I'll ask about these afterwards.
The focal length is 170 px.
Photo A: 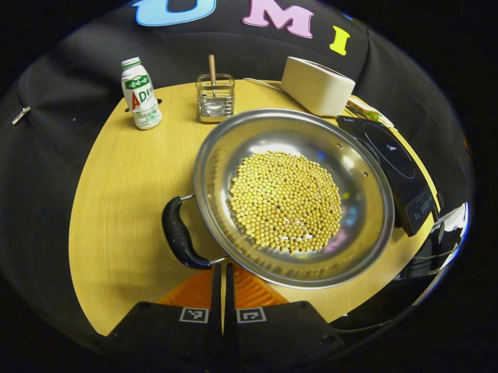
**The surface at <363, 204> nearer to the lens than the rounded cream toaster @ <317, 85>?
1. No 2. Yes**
2. Yes

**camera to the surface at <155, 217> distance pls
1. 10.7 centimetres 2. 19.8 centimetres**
2. 19.8 centimetres

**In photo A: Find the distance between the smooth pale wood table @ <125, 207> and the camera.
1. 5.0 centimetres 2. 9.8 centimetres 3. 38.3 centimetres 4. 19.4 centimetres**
4. 19.4 centimetres

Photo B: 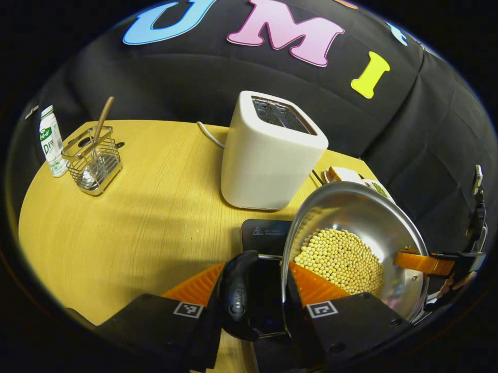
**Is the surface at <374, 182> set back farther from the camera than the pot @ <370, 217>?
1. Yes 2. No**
1. Yes

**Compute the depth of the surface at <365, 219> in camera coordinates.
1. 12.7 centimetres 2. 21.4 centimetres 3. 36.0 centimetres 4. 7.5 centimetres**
2. 21.4 centimetres

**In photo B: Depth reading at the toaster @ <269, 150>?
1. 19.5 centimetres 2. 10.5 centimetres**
1. 19.5 centimetres

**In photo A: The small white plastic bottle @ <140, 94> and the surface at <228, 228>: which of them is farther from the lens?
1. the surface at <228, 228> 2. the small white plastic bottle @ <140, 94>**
2. the small white plastic bottle @ <140, 94>

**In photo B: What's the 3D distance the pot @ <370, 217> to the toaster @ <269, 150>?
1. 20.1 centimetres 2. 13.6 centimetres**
1. 20.1 centimetres

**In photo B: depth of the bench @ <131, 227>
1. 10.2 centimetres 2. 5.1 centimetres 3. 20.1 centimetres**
3. 20.1 centimetres

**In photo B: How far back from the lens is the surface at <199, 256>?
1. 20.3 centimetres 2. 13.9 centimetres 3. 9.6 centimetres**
1. 20.3 centimetres

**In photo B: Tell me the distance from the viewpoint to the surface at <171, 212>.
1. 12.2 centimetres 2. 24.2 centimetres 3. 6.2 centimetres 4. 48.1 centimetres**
2. 24.2 centimetres

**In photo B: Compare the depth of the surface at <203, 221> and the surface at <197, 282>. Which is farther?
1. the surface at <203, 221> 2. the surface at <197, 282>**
1. the surface at <203, 221>

